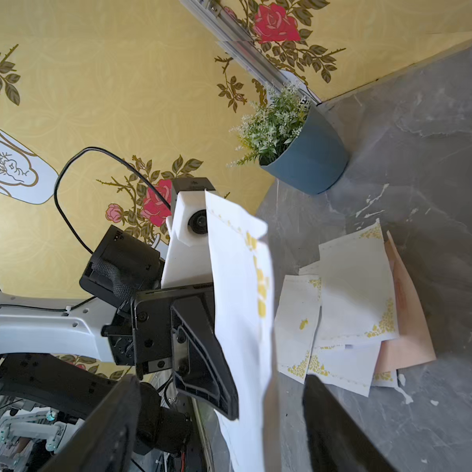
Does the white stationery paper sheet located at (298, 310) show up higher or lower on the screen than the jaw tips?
In the picture, the white stationery paper sheet located at (298, 310) appears higher than the jaw tips.
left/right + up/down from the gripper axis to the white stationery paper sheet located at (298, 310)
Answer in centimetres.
The gripper should go 13.2 cm to the right and 19.9 cm down.
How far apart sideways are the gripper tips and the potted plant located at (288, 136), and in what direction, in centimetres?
12.3 cm to the right or so.
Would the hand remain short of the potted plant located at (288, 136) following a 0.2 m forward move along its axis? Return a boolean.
true
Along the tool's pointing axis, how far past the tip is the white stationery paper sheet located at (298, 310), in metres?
Roughly 0.271 m ahead of the tips.
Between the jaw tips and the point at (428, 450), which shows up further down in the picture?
The point at (428, 450) is further down in the picture.
